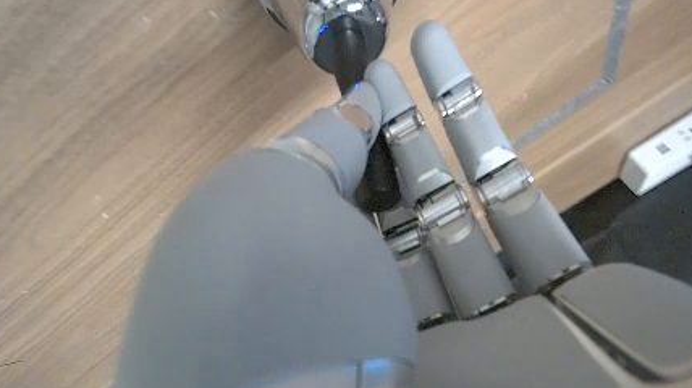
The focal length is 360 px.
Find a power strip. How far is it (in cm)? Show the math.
Pixel: (684, 139)
Edge pixels: (666, 128), (689, 165)
Size in the image = √((689 - 666)² + (165 - 128)²) = 44 px
Physical size ≈ 6.6 cm
Depth = focal length × physical size / size in the image = 360 × 6.6 / 44 = 54.0 cm
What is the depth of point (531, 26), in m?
0.301
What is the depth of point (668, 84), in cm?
46.4
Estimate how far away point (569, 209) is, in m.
0.640
